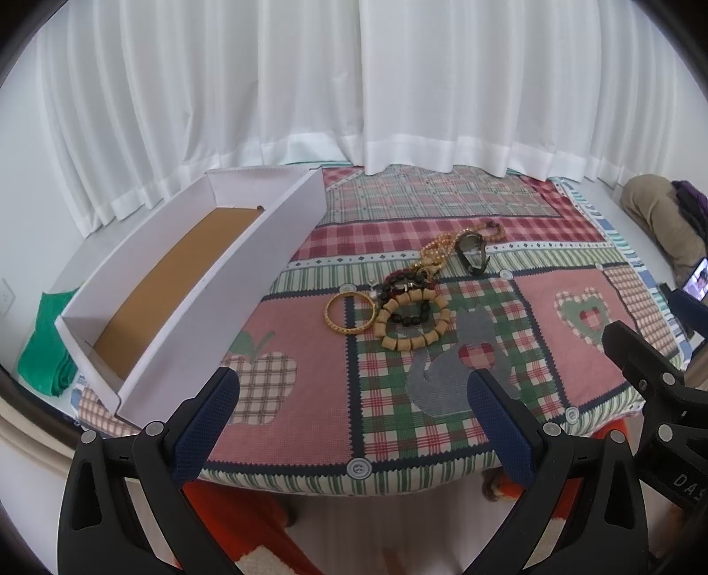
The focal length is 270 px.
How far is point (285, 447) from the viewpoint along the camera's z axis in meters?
0.232

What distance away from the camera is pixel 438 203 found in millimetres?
515

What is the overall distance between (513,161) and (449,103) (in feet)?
0.849

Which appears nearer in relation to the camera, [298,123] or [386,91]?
[386,91]

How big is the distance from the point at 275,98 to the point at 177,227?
0.396 m

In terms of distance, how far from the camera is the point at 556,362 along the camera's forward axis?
0.262 m

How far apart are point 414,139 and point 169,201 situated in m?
0.585

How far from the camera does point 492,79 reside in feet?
1.465

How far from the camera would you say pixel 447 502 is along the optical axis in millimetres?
583

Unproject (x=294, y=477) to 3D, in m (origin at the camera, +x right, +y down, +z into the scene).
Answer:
(-0.055, 0.176, 0.214)

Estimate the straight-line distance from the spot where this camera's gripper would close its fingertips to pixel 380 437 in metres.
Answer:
0.146

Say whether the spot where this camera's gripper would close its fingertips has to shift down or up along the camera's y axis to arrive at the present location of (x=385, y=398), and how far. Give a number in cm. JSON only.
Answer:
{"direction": "down", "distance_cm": 7.2}

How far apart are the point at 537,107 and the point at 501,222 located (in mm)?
409

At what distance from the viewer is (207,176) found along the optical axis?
0.525 m

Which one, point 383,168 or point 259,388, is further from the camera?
point 383,168

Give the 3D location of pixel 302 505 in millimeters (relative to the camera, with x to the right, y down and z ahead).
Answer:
(-143, 616, 607)

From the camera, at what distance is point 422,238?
440 millimetres

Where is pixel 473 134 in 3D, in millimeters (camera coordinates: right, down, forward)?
(321, -416, 579)

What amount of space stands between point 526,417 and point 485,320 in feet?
0.906

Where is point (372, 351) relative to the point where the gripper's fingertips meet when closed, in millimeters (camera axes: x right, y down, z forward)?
(24, 32, 175)

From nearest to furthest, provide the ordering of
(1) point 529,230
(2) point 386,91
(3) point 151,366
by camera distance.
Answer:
(3) point 151,366 → (1) point 529,230 → (2) point 386,91

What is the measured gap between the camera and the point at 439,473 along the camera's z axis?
208 mm

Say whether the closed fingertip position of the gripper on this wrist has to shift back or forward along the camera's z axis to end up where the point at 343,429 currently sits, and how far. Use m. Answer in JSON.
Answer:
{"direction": "forward", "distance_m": 0.111}

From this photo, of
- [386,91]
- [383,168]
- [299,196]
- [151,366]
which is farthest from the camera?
[383,168]

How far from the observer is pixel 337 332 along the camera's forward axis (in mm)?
327

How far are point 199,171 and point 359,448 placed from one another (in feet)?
2.573

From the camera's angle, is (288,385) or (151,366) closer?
(151,366)
